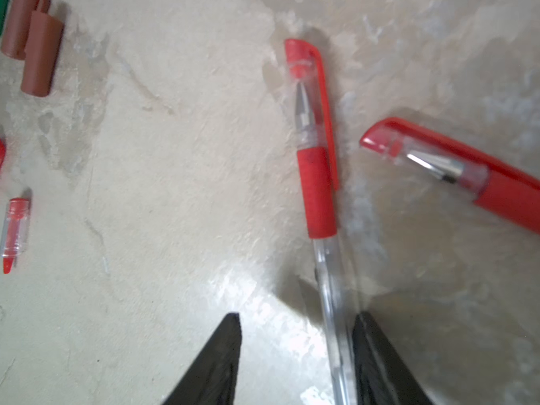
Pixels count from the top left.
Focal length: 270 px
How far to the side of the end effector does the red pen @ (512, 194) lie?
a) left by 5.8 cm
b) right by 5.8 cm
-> b
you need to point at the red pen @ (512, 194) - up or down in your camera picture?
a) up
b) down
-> a
